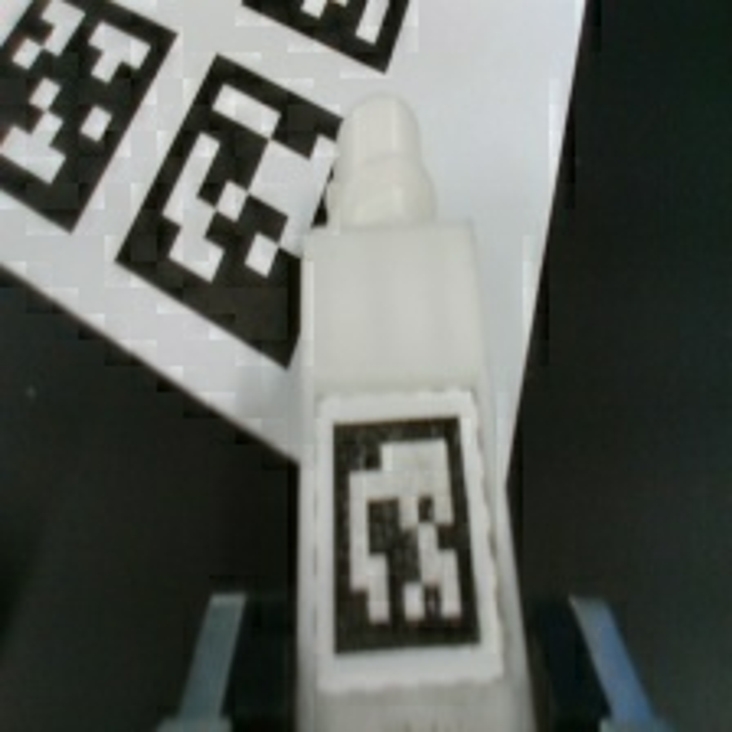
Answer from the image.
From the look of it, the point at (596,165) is 14 cm from the camera.
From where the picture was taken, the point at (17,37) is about 15 cm away.
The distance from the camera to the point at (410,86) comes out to 15 cm.
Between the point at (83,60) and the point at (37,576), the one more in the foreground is the point at (37,576).
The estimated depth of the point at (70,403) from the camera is 12 cm.
